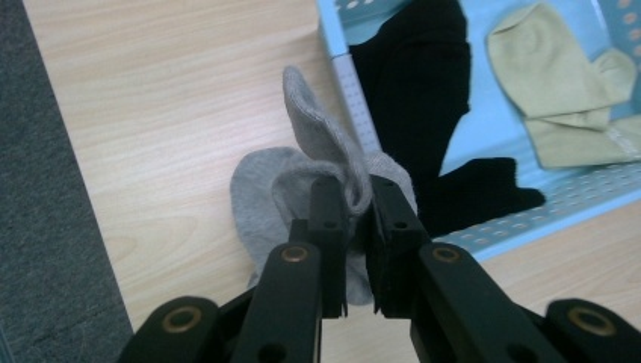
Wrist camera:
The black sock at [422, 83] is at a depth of 27.1 cm.
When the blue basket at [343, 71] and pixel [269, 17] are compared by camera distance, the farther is pixel [269, 17].
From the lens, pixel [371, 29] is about 28.0 cm away.
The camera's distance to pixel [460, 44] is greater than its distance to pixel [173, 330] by 21.8 cm.
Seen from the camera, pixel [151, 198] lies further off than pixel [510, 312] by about 20.2 cm.
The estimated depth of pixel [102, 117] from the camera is 25.3 cm.
